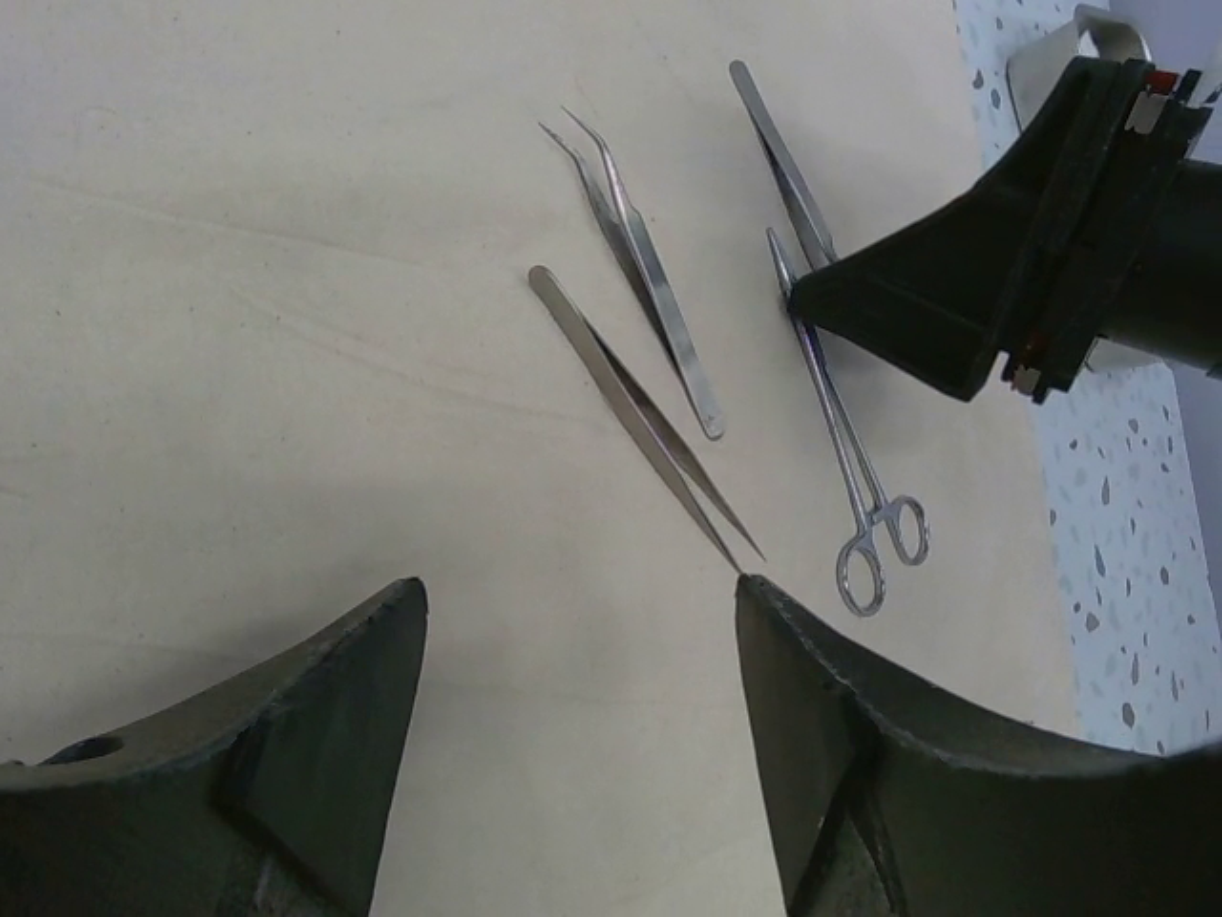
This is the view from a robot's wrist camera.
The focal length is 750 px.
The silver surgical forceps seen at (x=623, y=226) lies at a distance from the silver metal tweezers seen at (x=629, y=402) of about 5.9 centimetres.
